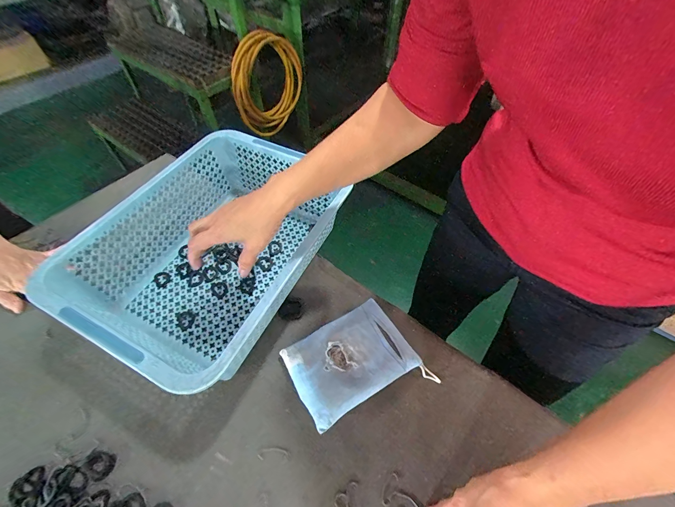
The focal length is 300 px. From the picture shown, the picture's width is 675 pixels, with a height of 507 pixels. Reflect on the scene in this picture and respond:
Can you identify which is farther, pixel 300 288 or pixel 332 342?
pixel 300 288

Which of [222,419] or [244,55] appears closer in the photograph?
[222,419]

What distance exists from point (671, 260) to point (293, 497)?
0.453 metres

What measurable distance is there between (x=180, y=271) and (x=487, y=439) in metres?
0.523

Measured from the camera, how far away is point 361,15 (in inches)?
77.13

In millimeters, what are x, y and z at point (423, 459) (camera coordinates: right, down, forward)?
(105, 253, 369)

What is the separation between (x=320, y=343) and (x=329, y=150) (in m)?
0.257

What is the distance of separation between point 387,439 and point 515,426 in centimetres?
16.8

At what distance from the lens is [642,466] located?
0.731 feet

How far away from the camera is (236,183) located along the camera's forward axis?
0.620 m

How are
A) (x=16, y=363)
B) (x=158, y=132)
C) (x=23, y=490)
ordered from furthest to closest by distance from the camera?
1. (x=158, y=132)
2. (x=16, y=363)
3. (x=23, y=490)

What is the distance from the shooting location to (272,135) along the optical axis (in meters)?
1.548

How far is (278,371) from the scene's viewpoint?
42.7cm

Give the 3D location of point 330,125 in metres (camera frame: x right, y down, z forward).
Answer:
(-0.046, -0.823, 1.928)

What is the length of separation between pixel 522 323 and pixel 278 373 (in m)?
0.395

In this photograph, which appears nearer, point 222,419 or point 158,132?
point 222,419

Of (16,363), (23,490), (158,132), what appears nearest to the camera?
(23,490)

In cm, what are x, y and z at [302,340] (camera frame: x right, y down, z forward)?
(-5.0, 12.6, 43.1)

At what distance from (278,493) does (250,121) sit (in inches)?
56.38

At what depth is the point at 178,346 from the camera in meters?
0.438

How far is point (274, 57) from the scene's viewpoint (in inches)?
57.45

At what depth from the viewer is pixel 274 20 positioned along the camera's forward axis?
4.624 feet

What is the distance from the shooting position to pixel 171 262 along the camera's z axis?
52.6 centimetres
